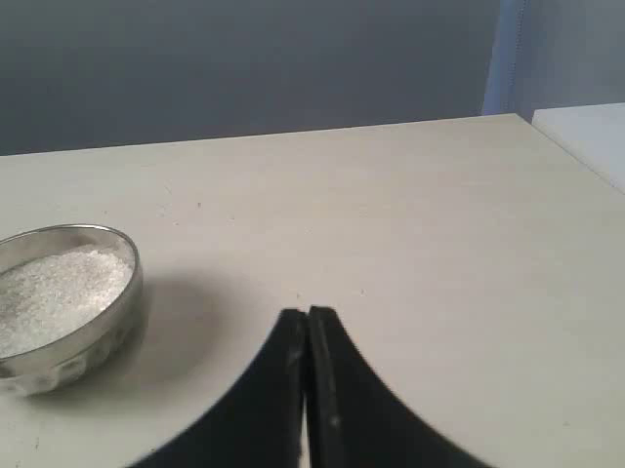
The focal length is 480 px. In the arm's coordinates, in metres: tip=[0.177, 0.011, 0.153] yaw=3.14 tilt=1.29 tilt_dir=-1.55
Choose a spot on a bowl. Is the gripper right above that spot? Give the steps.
Bowl: pixel (93, 336)
Going straight down, the gripper lands: below the image
Error right in the image ≈ -0.139 m
Error up in the image ≈ 0.114 m
Image right, in the arm's axes = (cos(yaw), sin(yaw)) = (cos(3.14), sin(3.14)) = (-1.000, 0.002)
Image up, in the arm's axes = (-sin(yaw), cos(yaw)) = (-0.002, -1.000)
Move = error right × image right + error up × image up = -0.139 × (-1.000, 0.002) + 0.114 × (-0.002, -1.000) = (0.139, -0.114) m
Target = tip + move = (0.177, 0.011) + (0.139, -0.114) = (0.316, -0.103) m
Distance to move = √(0.139² + (-0.114)²) = 0.180 m
Lined up (within 0.02 m)? 0.180 ≥ 0.02, so no
